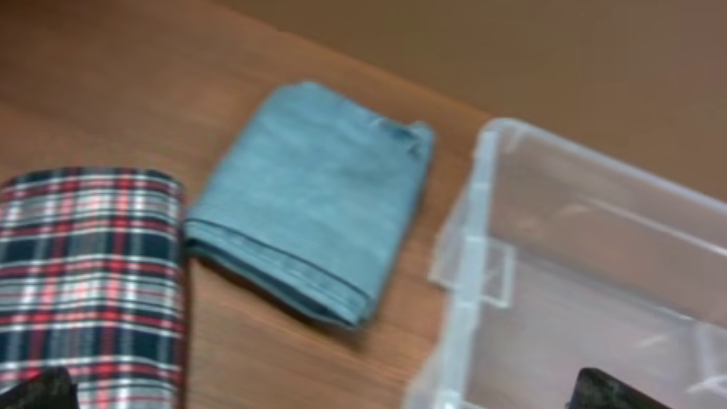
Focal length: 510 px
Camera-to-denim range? 0.421 m from the camera.
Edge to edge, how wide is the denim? Probably around 0.169 m.
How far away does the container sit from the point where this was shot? Its depth is about 0.502 m.
